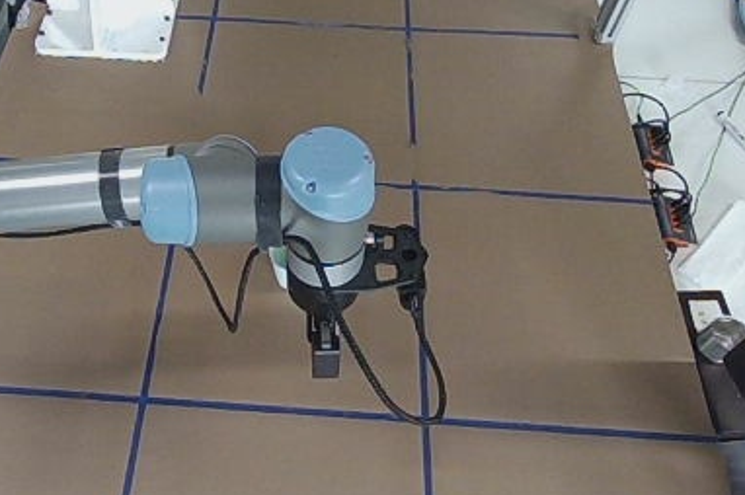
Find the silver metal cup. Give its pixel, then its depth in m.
(716, 338), 1.084 m
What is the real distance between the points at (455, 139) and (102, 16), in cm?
70.9
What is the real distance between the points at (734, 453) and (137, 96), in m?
1.130
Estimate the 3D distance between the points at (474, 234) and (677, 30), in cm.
84.1
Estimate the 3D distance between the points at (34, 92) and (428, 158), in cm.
74.2
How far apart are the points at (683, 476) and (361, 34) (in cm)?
93.5
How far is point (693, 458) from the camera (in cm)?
97.5
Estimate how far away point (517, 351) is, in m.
1.065
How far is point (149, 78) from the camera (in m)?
1.381
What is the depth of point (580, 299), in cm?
111.5
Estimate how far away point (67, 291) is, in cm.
111.9
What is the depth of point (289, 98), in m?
1.354
